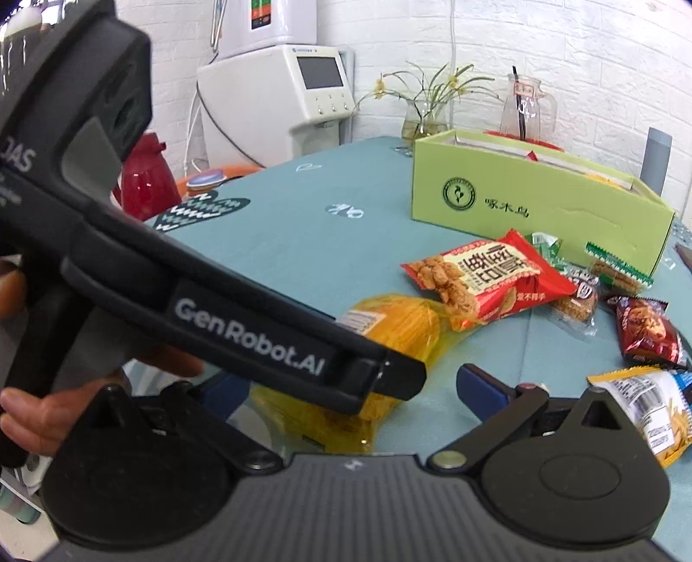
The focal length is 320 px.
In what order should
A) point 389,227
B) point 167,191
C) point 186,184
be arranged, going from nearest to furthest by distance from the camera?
point 389,227, point 167,191, point 186,184

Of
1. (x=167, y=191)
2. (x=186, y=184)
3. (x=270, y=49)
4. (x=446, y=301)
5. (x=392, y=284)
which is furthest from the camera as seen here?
(x=186, y=184)

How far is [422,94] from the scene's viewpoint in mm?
618

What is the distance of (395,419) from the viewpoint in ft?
0.508

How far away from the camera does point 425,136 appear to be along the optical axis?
0.639 metres

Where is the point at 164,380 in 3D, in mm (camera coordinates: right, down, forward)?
(-119, 57, 168)

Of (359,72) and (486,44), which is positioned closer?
(486,44)

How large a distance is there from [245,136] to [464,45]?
0.637 metres

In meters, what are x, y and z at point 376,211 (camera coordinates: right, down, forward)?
(0.021, -0.089, 0.365)

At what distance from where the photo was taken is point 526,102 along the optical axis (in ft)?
1.707

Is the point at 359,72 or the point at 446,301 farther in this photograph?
the point at 359,72

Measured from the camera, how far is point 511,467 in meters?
0.050

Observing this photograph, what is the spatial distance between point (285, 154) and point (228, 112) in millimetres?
251

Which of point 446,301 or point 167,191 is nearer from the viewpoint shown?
point 446,301

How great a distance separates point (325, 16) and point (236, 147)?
49.6cm

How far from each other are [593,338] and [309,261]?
24.1 centimetres

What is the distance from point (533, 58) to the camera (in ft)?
1.694

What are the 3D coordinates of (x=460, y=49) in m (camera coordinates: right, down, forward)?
(0.253, -0.589, 0.598)

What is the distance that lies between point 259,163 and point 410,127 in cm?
43.0

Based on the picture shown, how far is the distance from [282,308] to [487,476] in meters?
0.051

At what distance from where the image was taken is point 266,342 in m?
0.062

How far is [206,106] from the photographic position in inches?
31.83

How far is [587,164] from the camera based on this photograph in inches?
12.80
